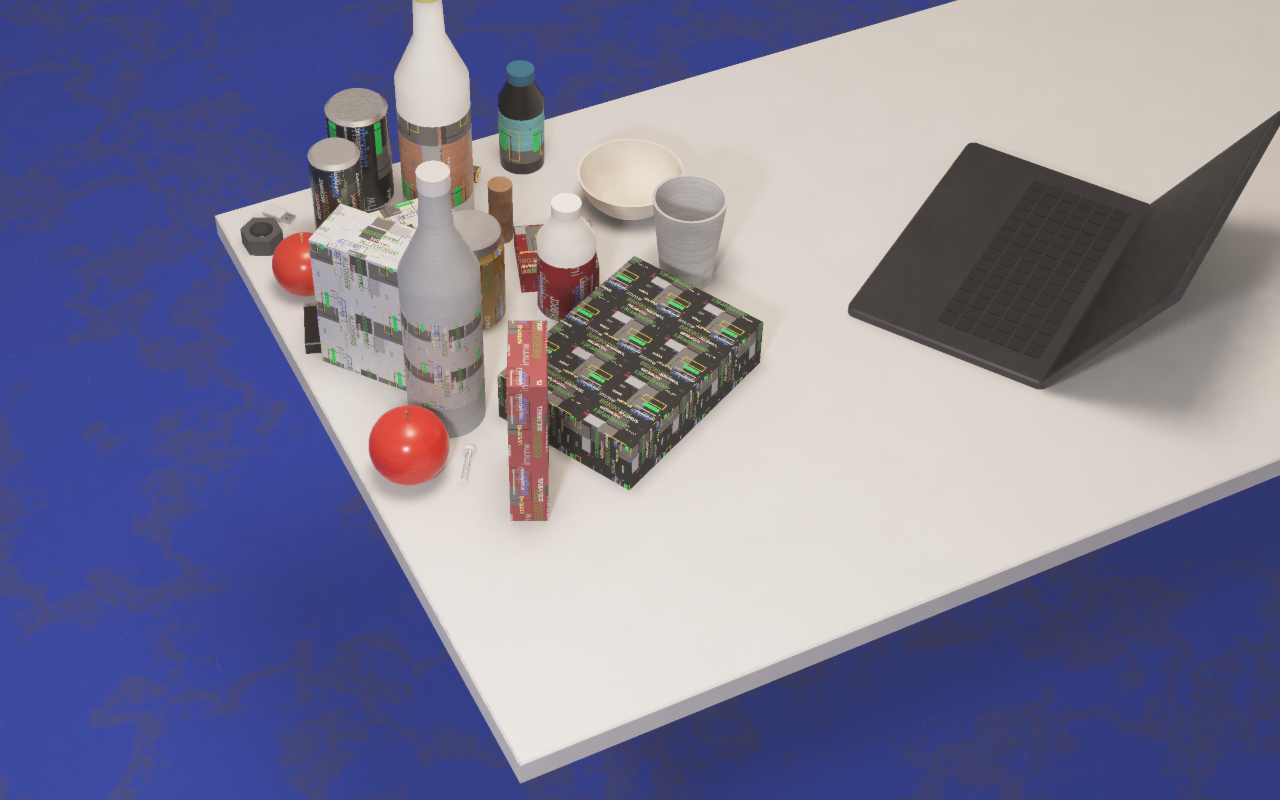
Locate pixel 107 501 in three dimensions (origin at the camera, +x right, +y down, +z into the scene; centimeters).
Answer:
(-75.2, 14.3, 292.4)

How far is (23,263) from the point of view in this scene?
3270 millimetres

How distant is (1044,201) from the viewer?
2.259m

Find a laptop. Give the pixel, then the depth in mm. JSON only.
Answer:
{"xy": [1046, 260], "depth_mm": 2191}

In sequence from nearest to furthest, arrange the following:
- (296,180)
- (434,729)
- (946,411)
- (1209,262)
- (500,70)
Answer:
1. (946,411)
2. (1209,262)
3. (434,729)
4. (296,180)
5. (500,70)

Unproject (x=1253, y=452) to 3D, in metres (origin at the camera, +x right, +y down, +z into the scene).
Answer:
(0.598, 0.051, 2.019)

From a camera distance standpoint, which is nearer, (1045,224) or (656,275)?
(656,275)

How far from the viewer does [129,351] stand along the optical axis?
313.7 centimetres

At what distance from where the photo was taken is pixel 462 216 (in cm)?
206.4

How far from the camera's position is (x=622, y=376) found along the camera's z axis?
1989 mm

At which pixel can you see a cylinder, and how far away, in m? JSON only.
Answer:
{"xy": [501, 205], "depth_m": 2.169}

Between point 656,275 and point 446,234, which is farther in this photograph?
point 656,275

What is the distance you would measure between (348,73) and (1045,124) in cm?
161.6

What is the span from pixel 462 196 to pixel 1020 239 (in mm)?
596

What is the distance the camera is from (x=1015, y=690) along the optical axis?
2.731 metres

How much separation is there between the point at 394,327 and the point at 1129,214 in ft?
2.690

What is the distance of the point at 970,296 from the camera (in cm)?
214.8

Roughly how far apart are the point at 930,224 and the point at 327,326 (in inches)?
25.97

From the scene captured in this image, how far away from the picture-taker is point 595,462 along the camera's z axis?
1971mm
